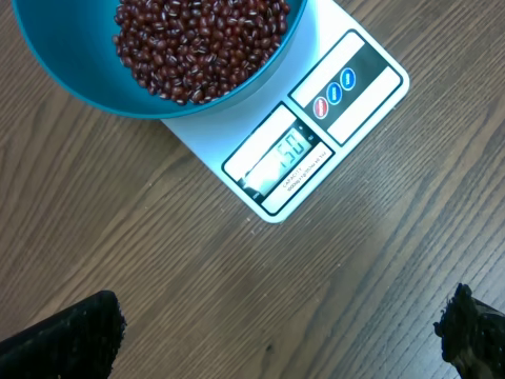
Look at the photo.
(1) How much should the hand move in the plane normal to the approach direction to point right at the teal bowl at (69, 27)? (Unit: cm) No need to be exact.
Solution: 14 cm to the left, then 7 cm up
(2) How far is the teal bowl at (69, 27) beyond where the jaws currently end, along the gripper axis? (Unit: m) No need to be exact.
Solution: around 0.17 m
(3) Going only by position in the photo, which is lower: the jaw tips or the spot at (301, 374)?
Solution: the spot at (301, 374)
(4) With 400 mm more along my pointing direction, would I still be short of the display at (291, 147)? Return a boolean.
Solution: false
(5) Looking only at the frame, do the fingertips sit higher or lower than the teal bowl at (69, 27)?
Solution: lower
